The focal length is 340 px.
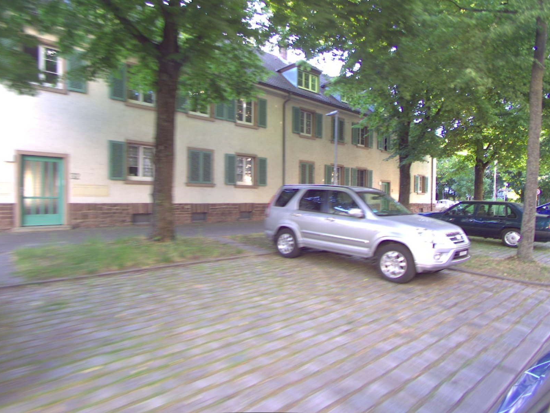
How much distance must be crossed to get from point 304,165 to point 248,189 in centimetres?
406

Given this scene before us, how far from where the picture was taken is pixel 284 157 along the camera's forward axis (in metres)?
17.7

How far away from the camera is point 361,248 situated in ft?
21.2

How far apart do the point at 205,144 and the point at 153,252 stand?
27.5 feet

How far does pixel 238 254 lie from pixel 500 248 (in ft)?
26.5

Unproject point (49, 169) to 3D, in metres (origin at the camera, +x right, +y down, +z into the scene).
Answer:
(-7.33, -1.14, 10.81)

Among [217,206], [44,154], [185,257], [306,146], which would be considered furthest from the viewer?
[306,146]

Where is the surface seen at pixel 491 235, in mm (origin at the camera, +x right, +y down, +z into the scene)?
(7166, 916, 11639)

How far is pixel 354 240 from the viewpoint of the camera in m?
6.59

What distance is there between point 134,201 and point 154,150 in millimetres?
5111

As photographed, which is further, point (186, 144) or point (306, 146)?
point (306, 146)

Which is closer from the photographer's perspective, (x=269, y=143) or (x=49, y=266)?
(x=49, y=266)

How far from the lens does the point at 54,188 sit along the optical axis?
1095 centimetres

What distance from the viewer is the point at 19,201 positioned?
402 inches

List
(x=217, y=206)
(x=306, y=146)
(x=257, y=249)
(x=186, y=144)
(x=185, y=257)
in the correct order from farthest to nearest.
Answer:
1. (x=306, y=146)
2. (x=217, y=206)
3. (x=186, y=144)
4. (x=257, y=249)
5. (x=185, y=257)

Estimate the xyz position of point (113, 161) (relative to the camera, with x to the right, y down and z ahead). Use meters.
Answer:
(-5.78, -1.55, 11.97)

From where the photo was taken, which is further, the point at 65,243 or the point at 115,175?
the point at 115,175

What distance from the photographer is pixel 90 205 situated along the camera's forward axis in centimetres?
1154

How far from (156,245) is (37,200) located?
590cm

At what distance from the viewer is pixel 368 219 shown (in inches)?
252

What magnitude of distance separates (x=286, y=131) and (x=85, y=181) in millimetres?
10010

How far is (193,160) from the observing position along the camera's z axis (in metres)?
14.1

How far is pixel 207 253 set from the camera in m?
7.54
